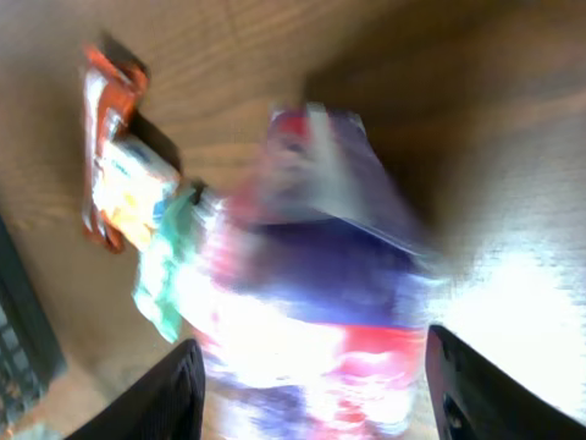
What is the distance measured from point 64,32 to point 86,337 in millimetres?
385

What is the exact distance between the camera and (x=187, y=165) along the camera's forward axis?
0.286 meters

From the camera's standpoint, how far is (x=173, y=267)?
0.273 meters

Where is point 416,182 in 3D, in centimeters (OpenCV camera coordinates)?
(6.0, -1.8, 19.1)

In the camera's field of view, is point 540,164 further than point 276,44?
No

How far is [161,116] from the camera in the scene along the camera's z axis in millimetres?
283

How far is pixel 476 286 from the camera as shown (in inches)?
7.56

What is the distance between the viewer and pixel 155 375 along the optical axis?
74 mm

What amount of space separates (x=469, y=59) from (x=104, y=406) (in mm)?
653

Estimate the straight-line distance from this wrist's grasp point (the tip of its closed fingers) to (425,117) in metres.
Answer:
0.130

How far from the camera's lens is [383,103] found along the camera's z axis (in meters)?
0.186

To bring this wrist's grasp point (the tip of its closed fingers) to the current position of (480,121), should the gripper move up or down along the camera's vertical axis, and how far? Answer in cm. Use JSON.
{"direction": "up", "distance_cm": 7.6}

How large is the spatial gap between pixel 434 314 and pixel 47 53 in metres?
0.369

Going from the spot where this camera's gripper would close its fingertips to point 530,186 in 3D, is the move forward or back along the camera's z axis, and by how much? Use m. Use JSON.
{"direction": "forward", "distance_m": 0.068}

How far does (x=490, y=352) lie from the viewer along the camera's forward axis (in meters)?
0.201

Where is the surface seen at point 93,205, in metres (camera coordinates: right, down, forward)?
(-0.166, -0.012, 0.333)

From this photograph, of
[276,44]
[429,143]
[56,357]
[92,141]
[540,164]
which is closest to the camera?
[540,164]

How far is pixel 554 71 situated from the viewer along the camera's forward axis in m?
0.144

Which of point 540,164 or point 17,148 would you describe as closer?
point 540,164

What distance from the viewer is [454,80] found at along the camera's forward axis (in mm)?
165

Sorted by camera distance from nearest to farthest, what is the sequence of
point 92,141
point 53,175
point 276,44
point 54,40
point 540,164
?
point 540,164
point 276,44
point 92,141
point 54,40
point 53,175

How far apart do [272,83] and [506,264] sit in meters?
0.151

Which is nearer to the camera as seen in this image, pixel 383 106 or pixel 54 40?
pixel 383 106

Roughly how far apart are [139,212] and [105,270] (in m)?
0.173

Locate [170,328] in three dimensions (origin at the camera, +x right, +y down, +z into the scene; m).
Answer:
(-0.093, 0.082, 0.302)

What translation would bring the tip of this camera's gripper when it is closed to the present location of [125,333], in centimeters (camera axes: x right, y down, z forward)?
(-19.2, 9.4, 35.8)

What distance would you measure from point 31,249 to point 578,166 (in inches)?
23.62
